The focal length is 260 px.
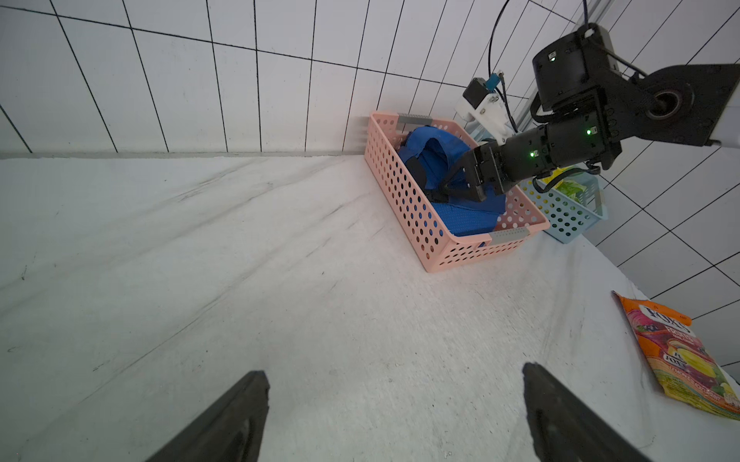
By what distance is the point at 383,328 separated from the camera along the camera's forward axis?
297 mm

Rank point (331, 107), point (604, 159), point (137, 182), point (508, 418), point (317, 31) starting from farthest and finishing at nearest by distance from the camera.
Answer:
point (331, 107), point (317, 31), point (137, 182), point (508, 418), point (604, 159)

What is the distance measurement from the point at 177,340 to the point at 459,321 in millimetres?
301

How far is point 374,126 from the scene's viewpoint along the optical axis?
1.407 feet

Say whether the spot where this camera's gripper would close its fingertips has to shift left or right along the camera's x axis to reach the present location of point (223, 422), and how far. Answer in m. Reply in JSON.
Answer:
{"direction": "left", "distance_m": 0.044}

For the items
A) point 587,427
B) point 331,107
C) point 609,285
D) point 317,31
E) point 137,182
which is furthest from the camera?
point 609,285

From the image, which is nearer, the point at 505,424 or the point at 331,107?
the point at 505,424

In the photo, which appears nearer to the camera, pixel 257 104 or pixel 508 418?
pixel 508 418

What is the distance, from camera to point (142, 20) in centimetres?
27.1

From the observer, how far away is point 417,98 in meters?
0.536

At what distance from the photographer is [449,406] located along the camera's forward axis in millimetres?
267

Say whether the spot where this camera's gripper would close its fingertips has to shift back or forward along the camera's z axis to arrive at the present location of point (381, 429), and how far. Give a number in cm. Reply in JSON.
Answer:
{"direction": "forward", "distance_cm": 14.1}

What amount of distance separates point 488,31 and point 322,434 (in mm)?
649

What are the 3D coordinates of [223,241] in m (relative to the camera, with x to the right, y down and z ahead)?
(-0.186, 0.010, 0.302)

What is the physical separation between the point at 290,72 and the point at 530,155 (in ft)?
1.127

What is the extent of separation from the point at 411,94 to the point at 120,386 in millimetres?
557

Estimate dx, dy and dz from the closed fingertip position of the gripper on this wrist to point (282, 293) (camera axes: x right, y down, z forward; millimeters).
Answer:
(-110, 13, 189)

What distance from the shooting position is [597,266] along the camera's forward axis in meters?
0.520

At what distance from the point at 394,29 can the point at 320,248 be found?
0.348 meters

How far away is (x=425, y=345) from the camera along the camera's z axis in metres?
0.301

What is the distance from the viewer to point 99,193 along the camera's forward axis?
292mm

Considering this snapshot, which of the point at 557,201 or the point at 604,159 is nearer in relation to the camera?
the point at 604,159

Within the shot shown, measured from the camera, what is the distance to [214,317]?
249 mm

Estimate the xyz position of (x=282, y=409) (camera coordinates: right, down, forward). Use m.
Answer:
(-0.086, 0.142, 0.221)

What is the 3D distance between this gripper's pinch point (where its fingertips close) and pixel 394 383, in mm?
193

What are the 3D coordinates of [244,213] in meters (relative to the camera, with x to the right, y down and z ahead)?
(-0.179, -0.022, 0.335)

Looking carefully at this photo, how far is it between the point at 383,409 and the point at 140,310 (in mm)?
238
